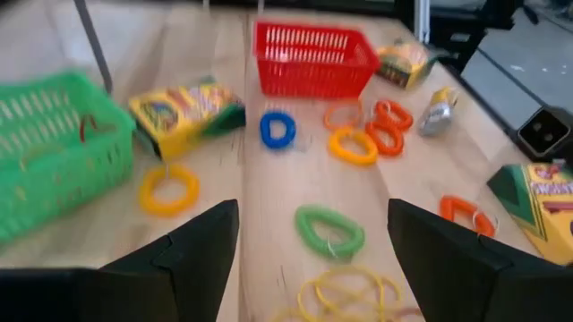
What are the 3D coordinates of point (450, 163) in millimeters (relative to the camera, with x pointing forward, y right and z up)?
(316, 178, 1)

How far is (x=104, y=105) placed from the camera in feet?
0.793

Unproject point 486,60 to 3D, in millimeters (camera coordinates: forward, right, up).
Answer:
(2585, 1781, 933)

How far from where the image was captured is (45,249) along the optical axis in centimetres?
20.4

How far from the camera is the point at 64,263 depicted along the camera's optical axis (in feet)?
0.652

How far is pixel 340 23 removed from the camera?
0.581 metres

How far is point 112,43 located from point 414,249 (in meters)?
0.495

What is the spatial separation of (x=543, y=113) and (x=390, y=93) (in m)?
0.172

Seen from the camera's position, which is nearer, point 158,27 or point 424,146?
point 424,146

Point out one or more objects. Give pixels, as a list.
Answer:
- green loop band (330, 229)
- blue loop band (278, 129)
- yellow loop band (170, 189)
- red tray (312, 58)

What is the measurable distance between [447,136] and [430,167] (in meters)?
0.071

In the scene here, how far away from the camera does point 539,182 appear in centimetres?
27.0

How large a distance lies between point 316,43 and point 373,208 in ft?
0.887

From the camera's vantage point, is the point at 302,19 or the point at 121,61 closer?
the point at 121,61

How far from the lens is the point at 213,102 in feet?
0.990

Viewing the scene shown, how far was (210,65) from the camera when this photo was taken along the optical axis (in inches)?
16.05

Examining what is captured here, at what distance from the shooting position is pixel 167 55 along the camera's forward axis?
41.5 cm

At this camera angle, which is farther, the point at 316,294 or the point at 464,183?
the point at 464,183
